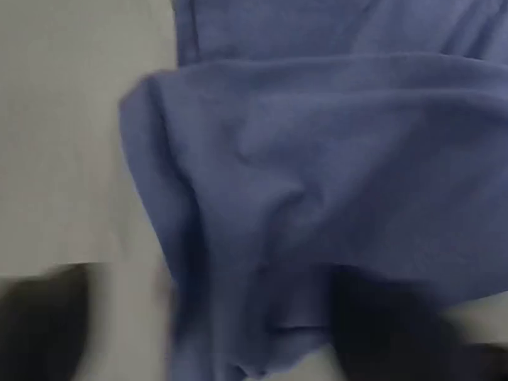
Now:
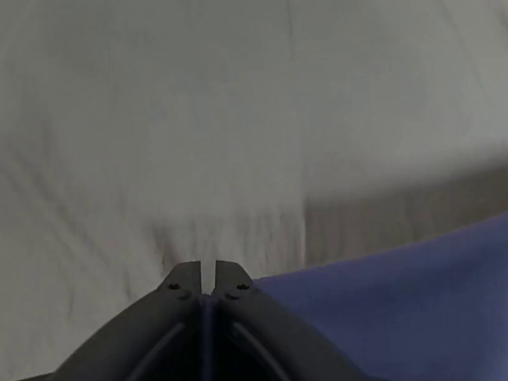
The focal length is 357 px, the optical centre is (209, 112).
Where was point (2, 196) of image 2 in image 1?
out of view
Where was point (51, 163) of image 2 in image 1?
out of view
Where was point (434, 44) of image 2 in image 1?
out of view
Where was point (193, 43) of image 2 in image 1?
out of view
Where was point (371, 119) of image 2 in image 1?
out of view
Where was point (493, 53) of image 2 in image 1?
out of view
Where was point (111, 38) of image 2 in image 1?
out of view
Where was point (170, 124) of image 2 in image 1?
out of view
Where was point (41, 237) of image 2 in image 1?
out of view
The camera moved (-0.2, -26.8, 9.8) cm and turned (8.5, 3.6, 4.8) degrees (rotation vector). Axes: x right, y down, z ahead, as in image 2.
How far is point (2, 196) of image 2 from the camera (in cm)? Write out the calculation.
Match in image 1: out of view, so can't triangulate
Depth by eye ≈ 22.5 cm
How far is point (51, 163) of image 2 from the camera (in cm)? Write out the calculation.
Match in image 1: out of view, so can't triangulate
Depth by eye ≈ 24.3 cm
